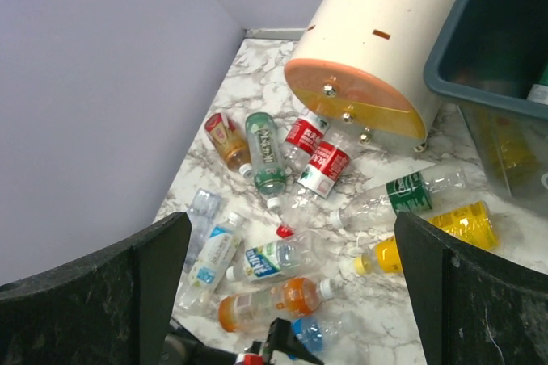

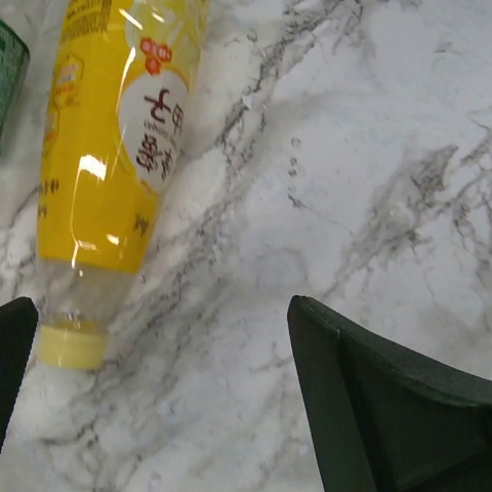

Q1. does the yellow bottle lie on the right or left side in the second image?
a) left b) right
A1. a) left

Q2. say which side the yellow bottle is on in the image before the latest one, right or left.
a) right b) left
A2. a) right

